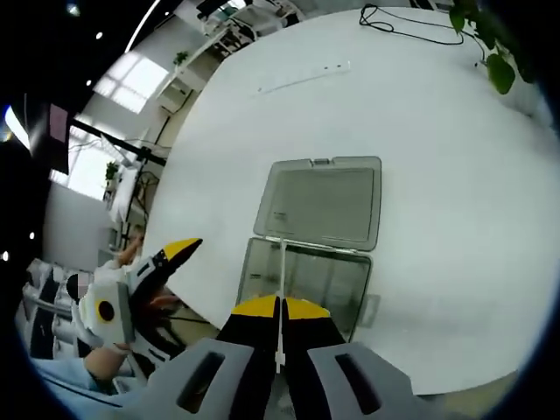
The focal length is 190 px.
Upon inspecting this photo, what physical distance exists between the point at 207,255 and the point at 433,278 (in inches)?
15.39

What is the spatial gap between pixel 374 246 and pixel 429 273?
0.291ft

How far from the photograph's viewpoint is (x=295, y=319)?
8.5 centimetres

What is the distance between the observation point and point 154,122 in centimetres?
345.5

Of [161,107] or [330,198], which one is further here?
[161,107]

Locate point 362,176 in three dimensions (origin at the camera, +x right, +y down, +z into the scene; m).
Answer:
(0.102, -0.047, 0.211)

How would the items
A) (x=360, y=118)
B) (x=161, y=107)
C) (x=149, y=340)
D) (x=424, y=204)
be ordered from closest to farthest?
1. (x=149, y=340)
2. (x=424, y=204)
3. (x=360, y=118)
4. (x=161, y=107)

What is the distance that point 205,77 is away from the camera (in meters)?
2.628

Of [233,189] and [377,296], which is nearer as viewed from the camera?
[377,296]

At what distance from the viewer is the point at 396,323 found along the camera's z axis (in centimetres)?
16.2

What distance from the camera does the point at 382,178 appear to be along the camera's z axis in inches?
8.58

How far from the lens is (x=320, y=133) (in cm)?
28.9

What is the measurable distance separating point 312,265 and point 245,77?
648mm

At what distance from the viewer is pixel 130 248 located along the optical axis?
102.5cm

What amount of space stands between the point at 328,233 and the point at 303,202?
0.057 m

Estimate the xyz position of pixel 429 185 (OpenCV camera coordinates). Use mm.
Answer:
(191, -38, 180)

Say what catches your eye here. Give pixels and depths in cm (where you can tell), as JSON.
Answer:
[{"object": "box", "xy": [319, 274], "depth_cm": 23.1}, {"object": "divider", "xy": [282, 290]}]

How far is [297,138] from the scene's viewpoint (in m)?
0.312
